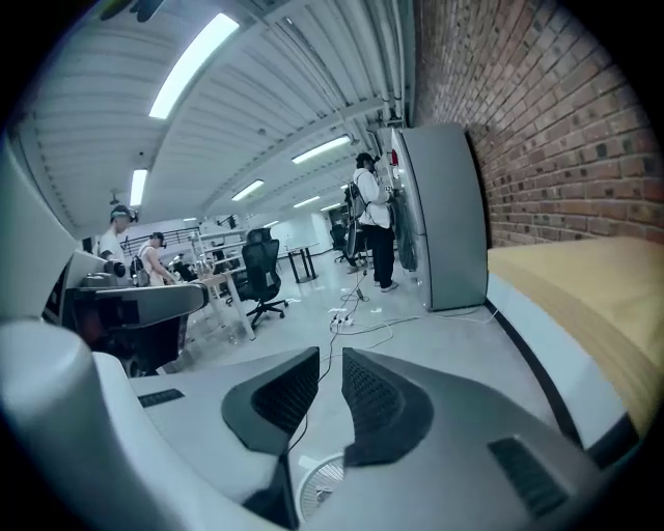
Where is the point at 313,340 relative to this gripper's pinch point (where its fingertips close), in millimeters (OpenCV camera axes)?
(-158, 552, 1199)

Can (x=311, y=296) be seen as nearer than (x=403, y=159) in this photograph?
No

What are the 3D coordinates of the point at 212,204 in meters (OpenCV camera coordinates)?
(-3.427, -1.902, 3.631)

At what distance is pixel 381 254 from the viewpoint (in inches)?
73.58

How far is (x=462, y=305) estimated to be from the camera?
111.9 cm

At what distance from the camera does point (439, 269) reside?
3.659ft

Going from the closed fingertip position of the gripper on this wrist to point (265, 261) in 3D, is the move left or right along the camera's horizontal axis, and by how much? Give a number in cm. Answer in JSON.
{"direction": "left", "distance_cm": 75.3}

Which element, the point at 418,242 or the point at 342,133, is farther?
the point at 342,133

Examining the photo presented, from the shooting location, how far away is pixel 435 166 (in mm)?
907

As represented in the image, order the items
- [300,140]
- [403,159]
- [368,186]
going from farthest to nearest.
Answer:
[300,140] → [368,186] → [403,159]

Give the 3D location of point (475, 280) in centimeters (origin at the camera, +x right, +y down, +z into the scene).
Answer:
(117.4, 7.3, 102.9)

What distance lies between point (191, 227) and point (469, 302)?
21.582 ft

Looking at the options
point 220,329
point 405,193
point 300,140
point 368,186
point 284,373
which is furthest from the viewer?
point 300,140

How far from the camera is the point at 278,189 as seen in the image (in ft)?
14.143

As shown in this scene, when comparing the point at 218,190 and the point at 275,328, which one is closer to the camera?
the point at 275,328

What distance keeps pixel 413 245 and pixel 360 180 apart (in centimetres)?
91.7

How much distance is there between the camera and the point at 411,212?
122.5cm

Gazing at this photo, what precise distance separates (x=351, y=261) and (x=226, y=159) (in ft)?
10.782

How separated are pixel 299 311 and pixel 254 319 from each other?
569mm

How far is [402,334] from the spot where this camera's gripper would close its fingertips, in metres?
1.207

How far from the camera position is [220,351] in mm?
1369

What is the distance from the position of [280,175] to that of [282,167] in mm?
412

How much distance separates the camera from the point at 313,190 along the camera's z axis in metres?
4.377

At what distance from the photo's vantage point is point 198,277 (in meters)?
1.312

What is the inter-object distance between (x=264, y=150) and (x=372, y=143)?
2328mm

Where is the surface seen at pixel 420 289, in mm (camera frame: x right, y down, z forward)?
(873, 182, 1441)

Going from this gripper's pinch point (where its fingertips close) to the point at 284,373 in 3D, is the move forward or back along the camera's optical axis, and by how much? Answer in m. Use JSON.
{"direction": "back", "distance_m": 0.036}
